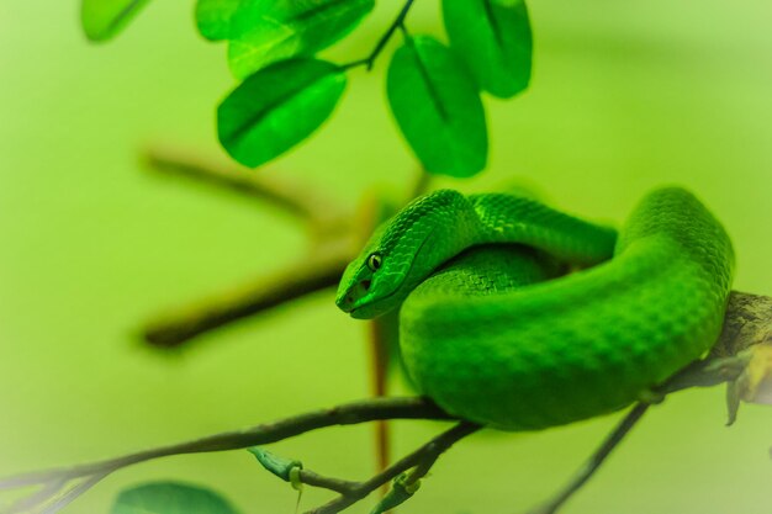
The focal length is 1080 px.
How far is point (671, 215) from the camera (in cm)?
29.0
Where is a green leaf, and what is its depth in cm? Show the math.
Location: (438, 107)
Endpoints: (407, 38), (468, 175)
Apparent size = √((468 - 407)² + (175 - 38)²) = 150 px
Physical size ≈ 4.2 cm
Distance from the camera = focal length · physical size / apparent size = 1080 · 4.2 / 150 = 30.2 cm
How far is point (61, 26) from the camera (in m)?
0.373
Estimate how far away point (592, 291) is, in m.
0.253
